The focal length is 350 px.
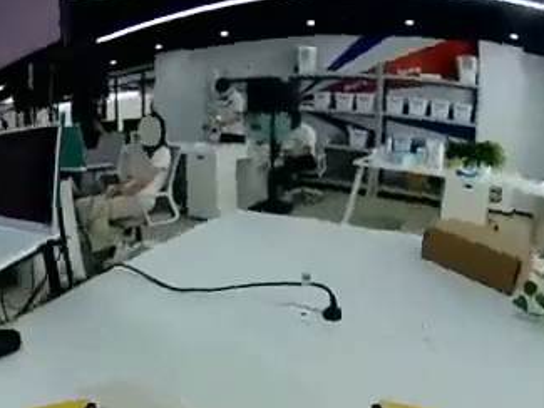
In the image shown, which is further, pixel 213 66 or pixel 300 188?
pixel 213 66

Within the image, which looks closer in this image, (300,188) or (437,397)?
(437,397)

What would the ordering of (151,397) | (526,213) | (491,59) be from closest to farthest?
(151,397) < (526,213) < (491,59)

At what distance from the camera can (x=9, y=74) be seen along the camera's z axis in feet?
1.877

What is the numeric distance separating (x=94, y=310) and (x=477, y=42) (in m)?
6.136

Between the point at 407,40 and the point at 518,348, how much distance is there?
599.7cm

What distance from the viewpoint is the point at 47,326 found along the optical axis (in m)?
0.530

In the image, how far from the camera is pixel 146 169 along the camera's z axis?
2696mm

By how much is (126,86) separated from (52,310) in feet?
20.865

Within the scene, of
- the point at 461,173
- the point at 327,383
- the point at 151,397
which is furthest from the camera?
the point at 461,173

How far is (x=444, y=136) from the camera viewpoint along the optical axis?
5.086 m

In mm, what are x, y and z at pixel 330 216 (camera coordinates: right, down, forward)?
(722, 144, 4324)

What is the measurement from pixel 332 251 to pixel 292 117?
391.0 cm

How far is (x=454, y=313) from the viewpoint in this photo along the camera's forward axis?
2.040 ft

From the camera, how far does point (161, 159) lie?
2.701 metres

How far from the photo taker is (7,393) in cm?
34.8

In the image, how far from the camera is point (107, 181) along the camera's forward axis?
3196 mm

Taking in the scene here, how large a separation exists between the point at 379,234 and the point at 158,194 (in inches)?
80.62

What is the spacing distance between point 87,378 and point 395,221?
153.20 inches

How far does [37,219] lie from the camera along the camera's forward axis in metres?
0.676

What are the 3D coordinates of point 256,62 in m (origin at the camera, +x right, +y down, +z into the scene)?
(-0.228, -2.765, 6.524)

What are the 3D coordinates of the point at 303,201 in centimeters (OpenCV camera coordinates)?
(45.2, -4.1, 501.6)

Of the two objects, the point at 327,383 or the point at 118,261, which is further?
the point at 118,261
